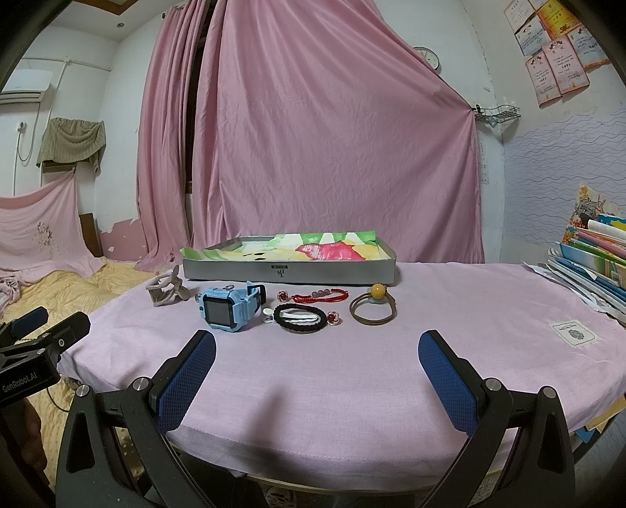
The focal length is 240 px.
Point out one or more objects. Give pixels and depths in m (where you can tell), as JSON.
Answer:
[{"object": "yellow ball", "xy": [378, 291], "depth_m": 0.274}, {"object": "red string bracelet", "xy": [317, 297]}]

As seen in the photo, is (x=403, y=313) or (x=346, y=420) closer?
(x=346, y=420)

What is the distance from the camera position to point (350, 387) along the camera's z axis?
0.154 m

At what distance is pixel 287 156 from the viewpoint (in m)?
1.125

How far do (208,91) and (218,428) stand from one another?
154.4 centimetres

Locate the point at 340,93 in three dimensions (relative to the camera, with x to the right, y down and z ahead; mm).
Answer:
(131, -888, 1023)

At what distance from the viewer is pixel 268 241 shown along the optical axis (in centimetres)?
58.6

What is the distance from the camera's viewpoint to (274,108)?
42.68 inches

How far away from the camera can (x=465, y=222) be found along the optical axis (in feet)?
3.513

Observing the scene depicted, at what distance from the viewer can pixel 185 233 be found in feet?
4.768

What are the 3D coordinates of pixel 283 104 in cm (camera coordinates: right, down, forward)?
(-17.4, -85.4, 107.8)

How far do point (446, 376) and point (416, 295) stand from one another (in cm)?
23.9

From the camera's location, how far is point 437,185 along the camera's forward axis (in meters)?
1.047

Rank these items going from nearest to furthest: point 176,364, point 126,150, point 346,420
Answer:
point 176,364 → point 346,420 → point 126,150

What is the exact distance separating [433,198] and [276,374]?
1156 millimetres

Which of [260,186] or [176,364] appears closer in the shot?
[176,364]

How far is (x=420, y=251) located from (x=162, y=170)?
1.676 metres

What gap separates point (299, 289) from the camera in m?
0.329
